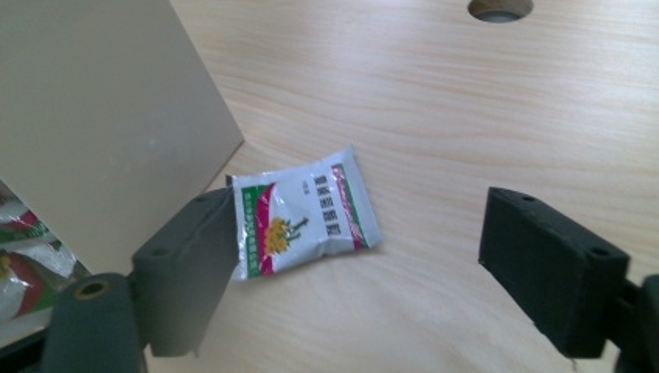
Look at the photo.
Operator: How distant is the spot at pixel 145,282 from the spot at pixel 324,221? In centimetres, please. Leave out the unit.
Robot: 12.1
Operator: Which has more distance from the camera: the spot at pixel 493,215 or the spot at pixel 429,118?
Robot: spot at pixel 429,118
Operator: does the camera sit more than 10 cm from the spot at pixel 145,282
Reply YES or NO.
Robot: NO
Operator: Range to the spot at pixel 272,73? In centimetres, please. Leave out the unit.
Robot: 28.2
Operator: Estimate the distance from the camera to the spot at pixel 55,22. In centimetres, please. Leave out the unit.
Robot: 12.6
Operator: Of the spot at pixel 390,123 and the spot at pixel 324,221, which lies nearer to the camera?
Robot: spot at pixel 324,221
